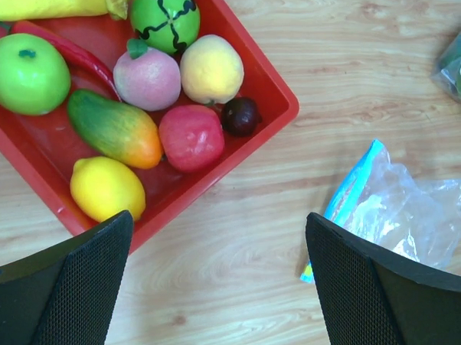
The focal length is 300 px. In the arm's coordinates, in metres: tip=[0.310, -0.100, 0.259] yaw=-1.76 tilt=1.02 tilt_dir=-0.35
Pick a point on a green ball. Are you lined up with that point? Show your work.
Green ball: pixel (164, 16)
Spot straight below the gripper: (178, 217)
Error right in the picture ~ -0.024 m
Error up in the picture ~ 0.215 m
Picture right, in the arm's axes = (cos(yaw), sin(yaw)) = (cos(-1.76), sin(-1.76)) = (-0.188, -0.982)
Picture up, in the arm's axes = (-sin(yaw), cos(yaw)) = (0.982, -0.188)
Move = error right * picture right + error up * picture up = -0.024 * (-0.188, -0.982) + 0.215 * (0.982, -0.188) = (0.216, -0.017) m
New position = tip + move = (0.310, -0.100) + (0.216, -0.017) = (0.526, -0.117) m
Length of the move = sqrt(0.216**2 + (-0.017)**2) = 0.217 m
Lined up (within 0.02 m)? 0.217 >= 0.02, so no
